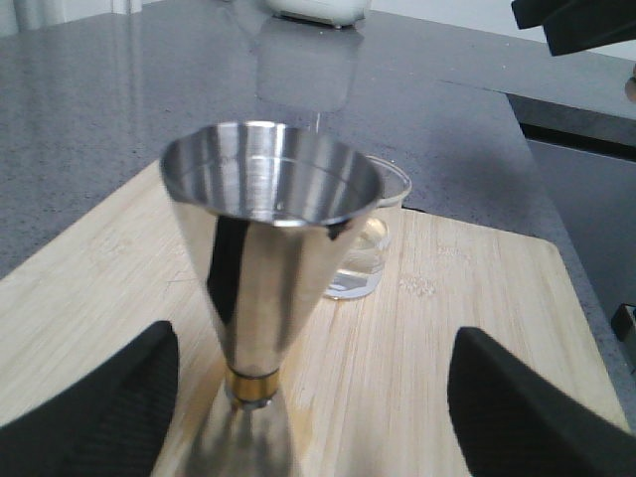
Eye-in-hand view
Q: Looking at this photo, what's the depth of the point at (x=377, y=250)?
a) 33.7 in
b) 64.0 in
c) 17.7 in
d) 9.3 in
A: d
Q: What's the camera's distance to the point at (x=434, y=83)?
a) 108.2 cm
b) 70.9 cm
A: b
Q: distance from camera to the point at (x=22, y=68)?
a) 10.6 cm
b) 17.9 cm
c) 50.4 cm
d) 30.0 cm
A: c
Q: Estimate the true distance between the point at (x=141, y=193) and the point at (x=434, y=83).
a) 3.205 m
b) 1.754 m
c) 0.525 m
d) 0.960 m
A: c
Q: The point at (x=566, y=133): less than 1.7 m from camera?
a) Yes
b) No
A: a
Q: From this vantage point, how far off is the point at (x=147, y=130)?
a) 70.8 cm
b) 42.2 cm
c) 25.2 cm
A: b
